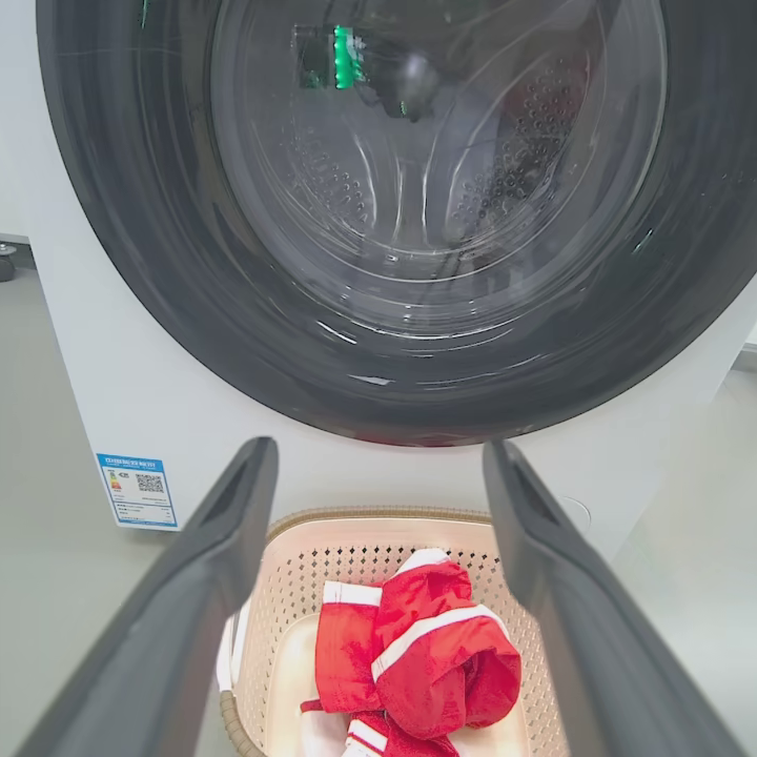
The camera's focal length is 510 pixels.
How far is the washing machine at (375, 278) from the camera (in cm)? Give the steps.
Physical size: about 51.5 cm
Edges: (40, 278), (751, 278)
Size in pixels = 751 - 40 = 711 px
Depth = focal length * physical size / size in pixels = 510 * 51.5 / 711 = 36.9 cm
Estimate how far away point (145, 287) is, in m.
0.357
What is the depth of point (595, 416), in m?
0.461
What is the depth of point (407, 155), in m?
0.373
